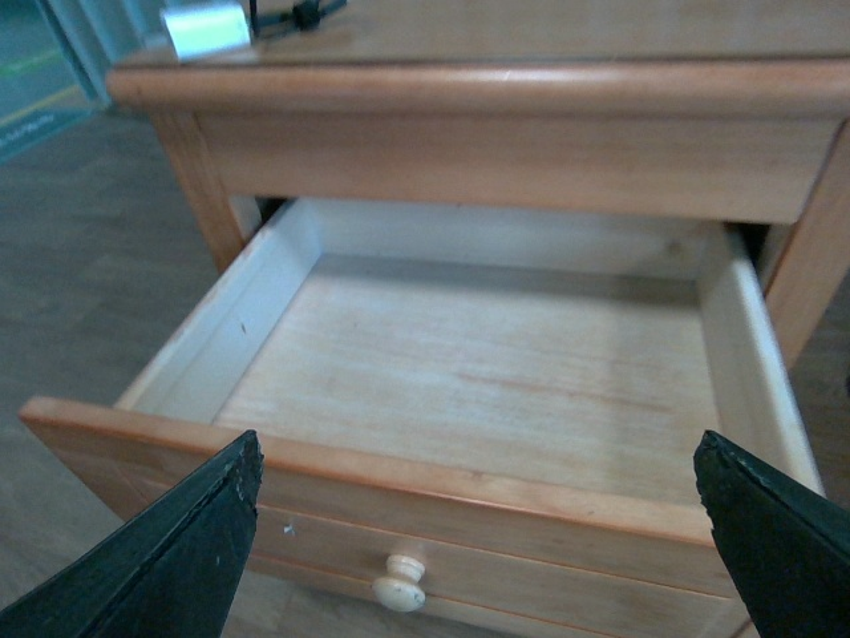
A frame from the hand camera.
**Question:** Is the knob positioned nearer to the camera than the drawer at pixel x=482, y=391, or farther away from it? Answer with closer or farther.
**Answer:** closer

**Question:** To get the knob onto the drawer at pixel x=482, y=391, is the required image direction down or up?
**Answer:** up

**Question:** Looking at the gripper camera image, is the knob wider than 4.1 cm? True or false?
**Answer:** false

